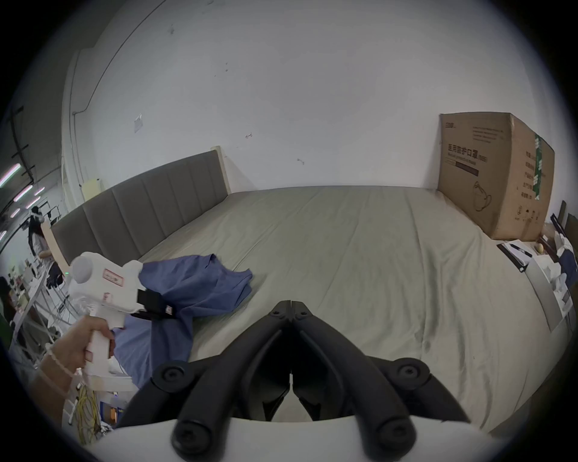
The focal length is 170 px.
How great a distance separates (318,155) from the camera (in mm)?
981

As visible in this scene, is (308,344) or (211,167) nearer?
(308,344)

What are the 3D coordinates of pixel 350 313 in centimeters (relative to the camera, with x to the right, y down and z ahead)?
(11.9, 16.0, 29.4)

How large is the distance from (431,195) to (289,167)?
0.898 meters

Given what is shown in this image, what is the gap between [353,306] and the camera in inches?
12.10

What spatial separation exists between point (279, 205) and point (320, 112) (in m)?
0.621

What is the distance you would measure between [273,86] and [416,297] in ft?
4.003

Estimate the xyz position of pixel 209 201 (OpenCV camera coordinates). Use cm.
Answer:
(-52.1, -19.9, 103.7)

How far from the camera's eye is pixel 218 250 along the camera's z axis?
1.839 ft

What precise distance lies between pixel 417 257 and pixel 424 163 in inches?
31.90

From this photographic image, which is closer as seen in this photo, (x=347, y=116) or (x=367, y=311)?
(x=367, y=311)

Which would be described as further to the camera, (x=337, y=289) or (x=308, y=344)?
(x=337, y=289)

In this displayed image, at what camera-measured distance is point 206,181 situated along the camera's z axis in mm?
1002

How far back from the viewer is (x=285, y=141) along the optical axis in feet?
3.247

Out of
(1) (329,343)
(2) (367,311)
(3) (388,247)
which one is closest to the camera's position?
(1) (329,343)

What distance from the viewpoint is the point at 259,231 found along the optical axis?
63.3 centimetres

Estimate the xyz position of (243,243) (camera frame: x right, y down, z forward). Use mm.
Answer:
(-156, 43, 575)

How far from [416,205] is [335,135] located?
0.602m

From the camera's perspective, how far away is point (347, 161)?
0.949 metres

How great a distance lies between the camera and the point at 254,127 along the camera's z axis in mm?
984

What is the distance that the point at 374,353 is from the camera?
213 mm

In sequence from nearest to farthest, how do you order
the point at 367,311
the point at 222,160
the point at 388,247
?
1. the point at 367,311
2. the point at 388,247
3. the point at 222,160

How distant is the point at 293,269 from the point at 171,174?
2.668ft
